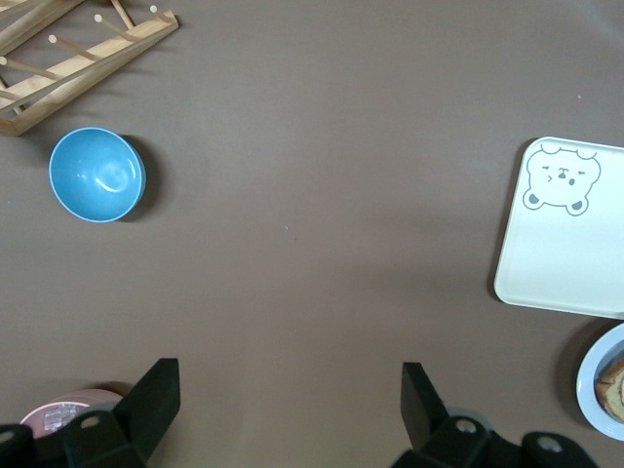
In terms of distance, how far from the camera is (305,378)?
0.644m

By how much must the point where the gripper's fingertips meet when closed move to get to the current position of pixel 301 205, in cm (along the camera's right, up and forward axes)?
(-1.1, 11.4, 43.3)

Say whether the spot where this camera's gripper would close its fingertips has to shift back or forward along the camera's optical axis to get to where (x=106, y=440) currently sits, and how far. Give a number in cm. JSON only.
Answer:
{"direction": "back", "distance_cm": 6.9}

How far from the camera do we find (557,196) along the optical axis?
1.932 feet

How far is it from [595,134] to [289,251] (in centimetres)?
50.7

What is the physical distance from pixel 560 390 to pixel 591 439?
0.111 m

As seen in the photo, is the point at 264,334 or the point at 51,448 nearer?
the point at 51,448

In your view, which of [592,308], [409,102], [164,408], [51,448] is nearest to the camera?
[51,448]

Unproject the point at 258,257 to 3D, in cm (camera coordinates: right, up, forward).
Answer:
(-9.1, -3.2, 61.2)

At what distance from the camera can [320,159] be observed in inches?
23.06

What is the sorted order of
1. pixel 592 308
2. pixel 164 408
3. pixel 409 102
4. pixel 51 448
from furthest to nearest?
pixel 592 308
pixel 409 102
pixel 164 408
pixel 51 448

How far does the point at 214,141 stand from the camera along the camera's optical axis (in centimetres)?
58.3

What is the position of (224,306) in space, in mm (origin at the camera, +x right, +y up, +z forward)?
(-149, -113, 625)

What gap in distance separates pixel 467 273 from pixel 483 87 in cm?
28.9

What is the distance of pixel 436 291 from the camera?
618 millimetres

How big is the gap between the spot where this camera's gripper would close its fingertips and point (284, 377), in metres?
0.513

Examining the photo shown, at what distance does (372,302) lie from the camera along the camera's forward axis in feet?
2.041

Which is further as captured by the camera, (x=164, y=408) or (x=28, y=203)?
(x=28, y=203)

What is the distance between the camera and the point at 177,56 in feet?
1.847

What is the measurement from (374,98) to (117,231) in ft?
1.500

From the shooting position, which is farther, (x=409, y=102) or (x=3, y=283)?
(x=3, y=283)

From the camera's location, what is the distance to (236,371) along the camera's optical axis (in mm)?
644

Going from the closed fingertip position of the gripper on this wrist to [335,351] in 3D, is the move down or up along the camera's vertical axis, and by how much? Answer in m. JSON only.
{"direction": "down", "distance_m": 0.128}

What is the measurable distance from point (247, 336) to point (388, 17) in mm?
545

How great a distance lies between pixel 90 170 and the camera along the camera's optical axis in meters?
0.569

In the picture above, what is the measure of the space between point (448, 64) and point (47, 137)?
62.7 cm

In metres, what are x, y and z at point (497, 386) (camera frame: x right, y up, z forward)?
(0.314, -0.255, 0.644)
